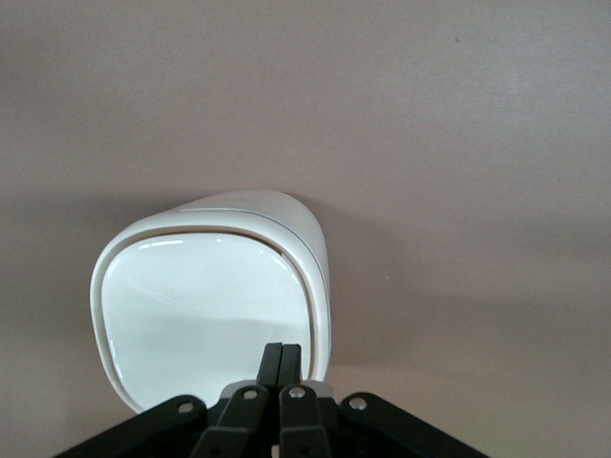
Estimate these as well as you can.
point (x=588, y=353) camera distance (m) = 0.322
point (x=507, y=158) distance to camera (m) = 0.288
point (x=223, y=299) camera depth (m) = 0.186
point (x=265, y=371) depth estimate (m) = 0.126
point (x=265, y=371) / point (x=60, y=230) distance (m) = 0.297
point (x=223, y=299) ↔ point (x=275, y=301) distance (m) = 0.026
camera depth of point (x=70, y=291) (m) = 0.344
